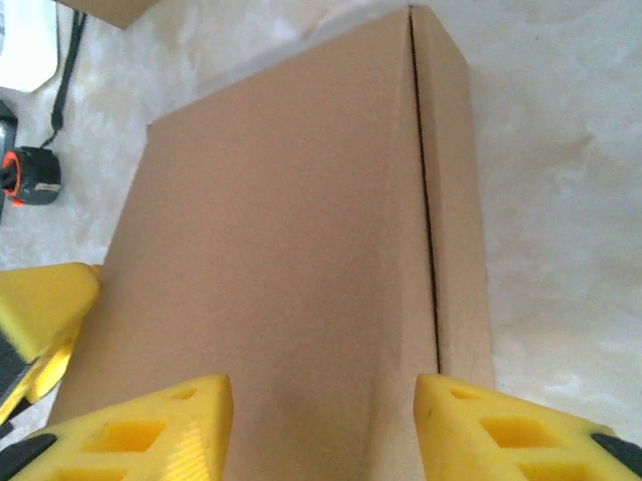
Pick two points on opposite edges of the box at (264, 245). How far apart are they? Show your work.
Physical size ≈ 16.0 cm
Edges: (110, 247), (482, 243)
Size in the image = √((482 - 110)² + (247 - 243)²) = 372 px
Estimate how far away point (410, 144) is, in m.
0.12
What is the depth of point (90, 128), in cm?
34.5
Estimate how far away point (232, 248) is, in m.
0.13
